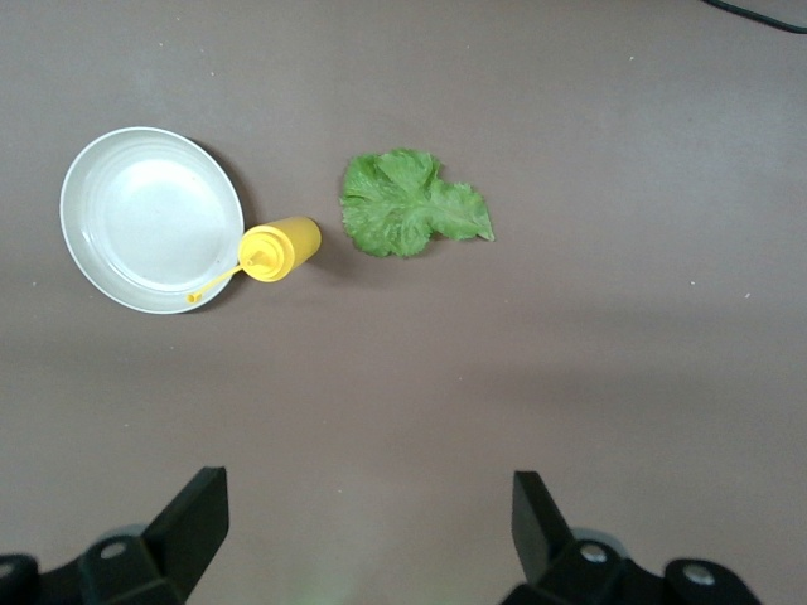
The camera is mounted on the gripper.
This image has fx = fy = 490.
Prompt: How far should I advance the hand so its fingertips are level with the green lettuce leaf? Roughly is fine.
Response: 15in

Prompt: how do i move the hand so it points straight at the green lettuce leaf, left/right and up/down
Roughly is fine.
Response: 0in right, 5in up

